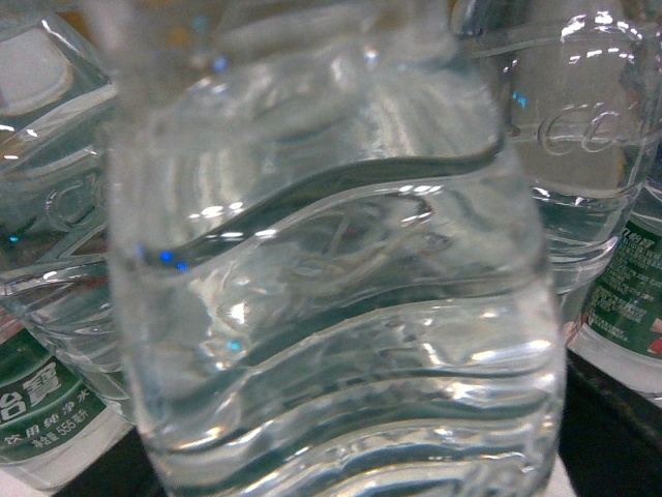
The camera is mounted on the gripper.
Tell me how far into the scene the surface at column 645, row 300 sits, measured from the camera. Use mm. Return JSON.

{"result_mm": 140}

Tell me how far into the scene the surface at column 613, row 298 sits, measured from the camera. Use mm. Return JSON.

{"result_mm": 148}

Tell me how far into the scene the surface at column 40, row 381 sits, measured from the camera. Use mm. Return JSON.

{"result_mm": 143}

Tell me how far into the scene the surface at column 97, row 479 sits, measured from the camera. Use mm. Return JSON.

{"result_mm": 67}

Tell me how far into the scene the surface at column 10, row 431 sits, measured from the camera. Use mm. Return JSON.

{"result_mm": 145}

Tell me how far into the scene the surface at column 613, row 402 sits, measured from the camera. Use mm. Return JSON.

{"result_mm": 71}

